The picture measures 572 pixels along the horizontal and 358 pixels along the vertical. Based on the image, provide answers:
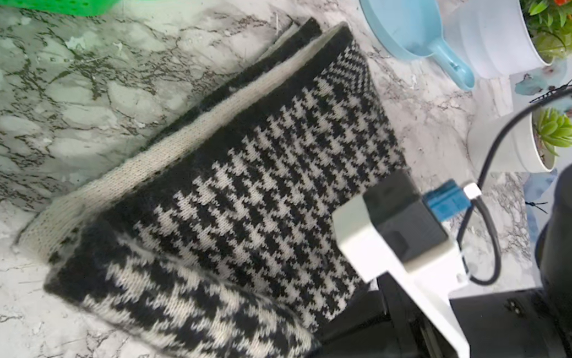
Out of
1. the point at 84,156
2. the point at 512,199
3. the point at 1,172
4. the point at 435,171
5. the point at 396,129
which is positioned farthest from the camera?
the point at 512,199

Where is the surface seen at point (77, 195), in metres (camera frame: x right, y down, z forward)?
(-0.125, 0.009, 0.209)

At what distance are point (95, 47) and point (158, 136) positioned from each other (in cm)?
7.1

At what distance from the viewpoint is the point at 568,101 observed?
739mm

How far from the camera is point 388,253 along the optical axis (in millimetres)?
173

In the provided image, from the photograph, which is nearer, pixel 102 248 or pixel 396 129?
pixel 102 248

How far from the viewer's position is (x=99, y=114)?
237 mm

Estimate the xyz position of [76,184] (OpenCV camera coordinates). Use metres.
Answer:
(-0.133, 0.003, 0.222)

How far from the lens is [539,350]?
19.3cm

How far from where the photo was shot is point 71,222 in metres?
0.200

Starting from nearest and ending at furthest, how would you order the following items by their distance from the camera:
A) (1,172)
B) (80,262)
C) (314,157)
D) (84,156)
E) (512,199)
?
(80,262), (1,172), (84,156), (314,157), (512,199)

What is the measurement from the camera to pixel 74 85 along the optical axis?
9.02 inches

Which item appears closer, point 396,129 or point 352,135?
point 352,135

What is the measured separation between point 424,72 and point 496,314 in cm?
40.3

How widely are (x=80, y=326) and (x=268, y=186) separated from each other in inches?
6.21

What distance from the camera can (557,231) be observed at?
0.569 feet

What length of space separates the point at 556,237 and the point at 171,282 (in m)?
0.178

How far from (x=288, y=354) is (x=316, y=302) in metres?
0.101

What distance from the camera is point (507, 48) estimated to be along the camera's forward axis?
50.4 cm

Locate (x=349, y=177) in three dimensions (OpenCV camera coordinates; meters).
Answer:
(0.057, -0.002, 0.355)

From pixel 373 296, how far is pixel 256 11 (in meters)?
0.257

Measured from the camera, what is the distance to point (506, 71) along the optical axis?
0.536 m
